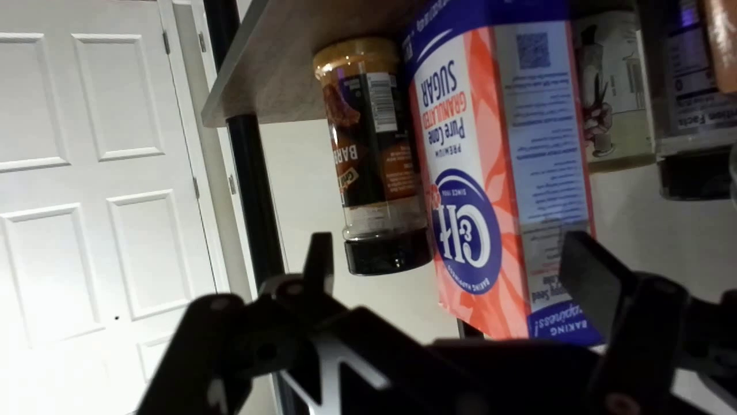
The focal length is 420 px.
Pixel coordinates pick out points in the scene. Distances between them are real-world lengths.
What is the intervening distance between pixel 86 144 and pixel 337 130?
7.124 ft

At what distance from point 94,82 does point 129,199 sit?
1.873ft

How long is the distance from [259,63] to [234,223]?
2142mm

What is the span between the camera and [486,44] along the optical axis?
17.8cm

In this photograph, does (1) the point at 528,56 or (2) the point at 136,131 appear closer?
(1) the point at 528,56

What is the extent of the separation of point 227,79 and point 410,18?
0.130m

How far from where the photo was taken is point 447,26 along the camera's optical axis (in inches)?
7.77

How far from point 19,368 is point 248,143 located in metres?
2.144

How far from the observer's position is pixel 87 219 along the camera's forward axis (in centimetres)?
196.7

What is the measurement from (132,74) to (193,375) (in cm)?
238.8

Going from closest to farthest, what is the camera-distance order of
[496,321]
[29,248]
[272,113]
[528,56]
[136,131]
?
1. [528,56]
2. [496,321]
3. [272,113]
4. [29,248]
5. [136,131]

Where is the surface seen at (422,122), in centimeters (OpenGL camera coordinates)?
(2.8, 4.8, -23.4)

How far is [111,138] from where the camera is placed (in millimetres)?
2020

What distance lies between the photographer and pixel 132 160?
2061 mm

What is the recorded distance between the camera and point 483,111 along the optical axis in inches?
7.27

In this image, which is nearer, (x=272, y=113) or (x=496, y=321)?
(x=496, y=321)

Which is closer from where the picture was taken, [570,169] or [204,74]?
[570,169]

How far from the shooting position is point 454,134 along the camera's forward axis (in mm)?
204

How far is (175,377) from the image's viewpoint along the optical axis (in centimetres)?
8.3

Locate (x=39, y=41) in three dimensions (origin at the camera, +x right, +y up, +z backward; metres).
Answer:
(-1.485, 0.746, -1.894)

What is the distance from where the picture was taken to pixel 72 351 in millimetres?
1919

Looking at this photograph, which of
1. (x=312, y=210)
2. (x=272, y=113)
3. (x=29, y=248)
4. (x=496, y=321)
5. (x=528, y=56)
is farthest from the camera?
(x=29, y=248)

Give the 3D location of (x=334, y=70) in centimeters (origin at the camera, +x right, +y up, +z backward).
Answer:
(-2.2, 8.1, -24.6)
